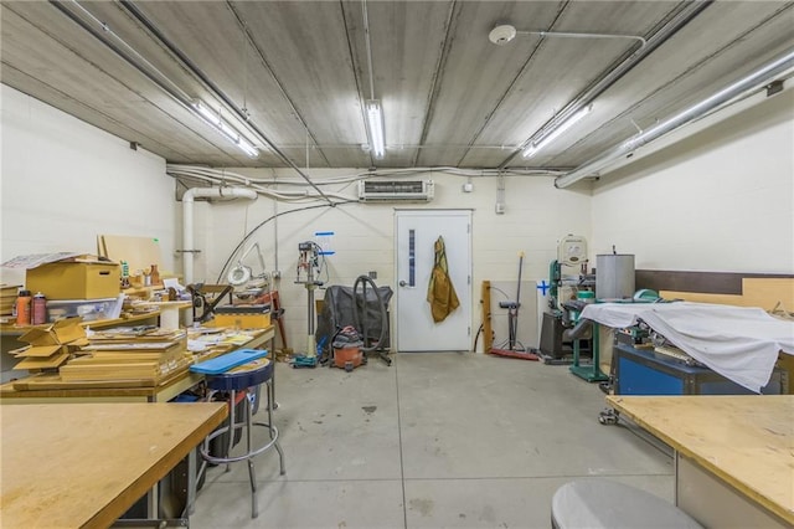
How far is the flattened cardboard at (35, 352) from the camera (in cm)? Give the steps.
Opposite edges: (9, 352), (59, 349)
Real size ≈ 25.4 cm
Size in pixels = √((59 - 9)² + (352 - 349)²) = 50 px
Focal length ≈ 330 px
Distance = focal length · real size / size in pixels = 330 · 25.4 / 50 = 167.6 cm
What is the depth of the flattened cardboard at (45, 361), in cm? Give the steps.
Opposite edges: (13, 366), (66, 359)
Real size ≈ 27.1 cm
Size in pixels = √((66 - 13)² + (366 - 359)²) = 53 px
Distance = focal length · real size / size in pixels = 330 · 27.1 / 53 = 168.7 cm
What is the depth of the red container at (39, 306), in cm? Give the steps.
Opposite edges: (39, 292), (38, 325)
Real size ≈ 22.4 cm
Size in pixels = √((39 - 38)² + (325 - 292)²) = 33 px
Distance = focal length · real size / size in pixels = 330 · 22.4 / 33 = 224.0 cm
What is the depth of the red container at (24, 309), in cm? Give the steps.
Opposite edges: (24, 289), (23, 325)
Real size ≈ 24.5 cm
Size in pixels = √((24 - 23)² + (325 - 289)²) = 36 px
Distance = focal length · real size / size in pixels = 330 · 24.5 / 36 = 224.6 cm
